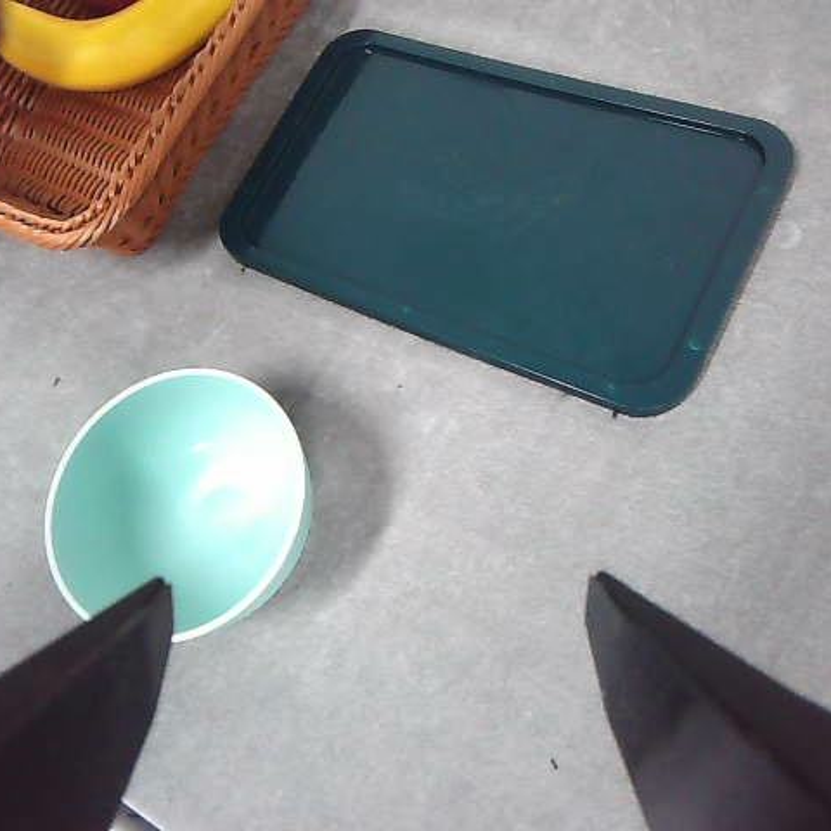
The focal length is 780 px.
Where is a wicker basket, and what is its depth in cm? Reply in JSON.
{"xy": [63, 168], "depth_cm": 48.1}
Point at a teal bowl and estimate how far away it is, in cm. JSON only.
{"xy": [182, 485], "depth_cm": 38.8}
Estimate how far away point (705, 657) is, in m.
0.093
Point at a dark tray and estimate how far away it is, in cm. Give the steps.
Pixel: (556, 225)
Edges: (286, 112), (737, 284)
Span in the image = √((737 - 286)² + (284 - 112)²) = 483 px
Physical span ≈ 26.7 cm
Distance from the camera = focal length × physical span / span in the image = 780 × 26.7 / 483 = 43.1 cm
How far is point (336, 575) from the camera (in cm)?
36.2
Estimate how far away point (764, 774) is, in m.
0.076
